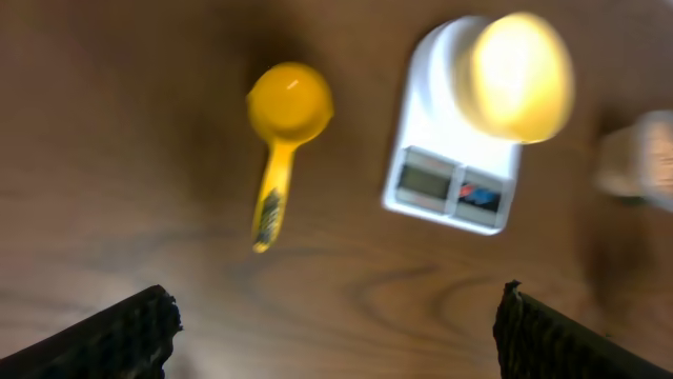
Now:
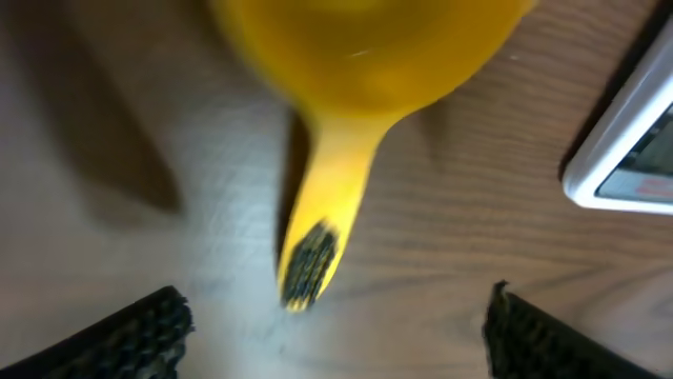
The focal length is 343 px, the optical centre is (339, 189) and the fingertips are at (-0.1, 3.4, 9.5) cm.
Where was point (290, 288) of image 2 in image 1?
[259, 232]
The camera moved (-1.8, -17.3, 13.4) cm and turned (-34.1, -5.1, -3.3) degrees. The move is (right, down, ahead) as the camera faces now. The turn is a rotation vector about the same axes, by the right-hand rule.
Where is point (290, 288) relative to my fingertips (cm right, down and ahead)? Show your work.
Match in image 1: (259, 232)
Lens distortion: small
Without the rotation = (259, 232) rotated by (34.1, 5.1, 3.3) degrees = (288, 11)
Disparity in y = 11 - 288 = -277 px
Pixels from centre = 11 - 189 = -178 px
Depth = (focal length * move down - pixels from centre * move ahead) / disparity = (343 * (-17.3) - (-178) * 13.4) / (-277) = (-5933.9 - (-2385.2)) / (-277) = -3548.7 / (-277) = 12.8 cm
Right of the camera = (x - centre x) * depth / focal length = (290 - 339) * 12.8 / 343 = -1.8 cm
Down from the camera = (y - centre y) * depth / focal length = (288 - 189) * 12.8 / 343 = 3.7 cm
From the fingertips = (right, down, depth) - fingertips = (-1.8, 3.7, 12.8) - (-0.1, 3.4, 9.5) = (-1.7, 0.3, 3.3) cm
Would the fingertips close on that exact spot? no
